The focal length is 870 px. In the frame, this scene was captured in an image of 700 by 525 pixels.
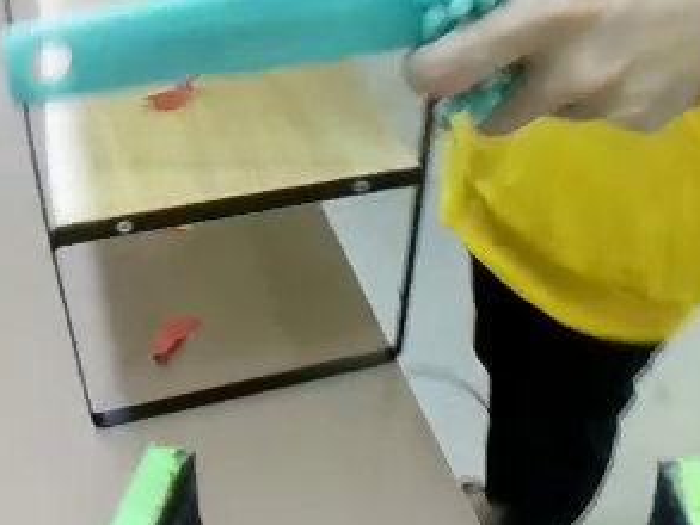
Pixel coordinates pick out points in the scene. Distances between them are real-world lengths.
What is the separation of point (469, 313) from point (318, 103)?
1302mm

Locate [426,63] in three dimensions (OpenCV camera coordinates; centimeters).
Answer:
(2.4, -6.4, 27.0)

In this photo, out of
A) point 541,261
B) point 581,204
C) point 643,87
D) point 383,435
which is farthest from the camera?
point 541,261

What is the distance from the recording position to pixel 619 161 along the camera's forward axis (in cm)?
64.7

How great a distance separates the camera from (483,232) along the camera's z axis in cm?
81.2

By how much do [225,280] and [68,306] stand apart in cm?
11.7

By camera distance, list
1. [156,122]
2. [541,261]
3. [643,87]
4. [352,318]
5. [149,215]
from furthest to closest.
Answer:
[541,261] > [352,318] > [156,122] > [149,215] > [643,87]

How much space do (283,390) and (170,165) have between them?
0.175 m

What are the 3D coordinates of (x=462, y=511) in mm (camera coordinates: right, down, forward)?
(65, 147, 488)

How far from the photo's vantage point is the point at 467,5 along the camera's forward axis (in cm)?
26.7

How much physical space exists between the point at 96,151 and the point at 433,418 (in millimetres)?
1209

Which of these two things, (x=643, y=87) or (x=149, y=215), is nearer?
(x=643, y=87)

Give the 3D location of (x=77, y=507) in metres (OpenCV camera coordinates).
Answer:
(-0.160, 0.145, 0.478)

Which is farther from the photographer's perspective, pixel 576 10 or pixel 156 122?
pixel 156 122

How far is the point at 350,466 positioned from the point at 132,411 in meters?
0.140

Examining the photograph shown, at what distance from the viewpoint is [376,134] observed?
1.592 feet

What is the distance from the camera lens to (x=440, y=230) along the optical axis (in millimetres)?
1933

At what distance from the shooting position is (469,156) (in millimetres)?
798

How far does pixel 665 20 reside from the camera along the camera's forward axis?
262 millimetres

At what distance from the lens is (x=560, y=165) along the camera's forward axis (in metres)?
0.689

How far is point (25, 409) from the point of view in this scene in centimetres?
52.6

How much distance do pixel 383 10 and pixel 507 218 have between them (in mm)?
517

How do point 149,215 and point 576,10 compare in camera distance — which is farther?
point 149,215
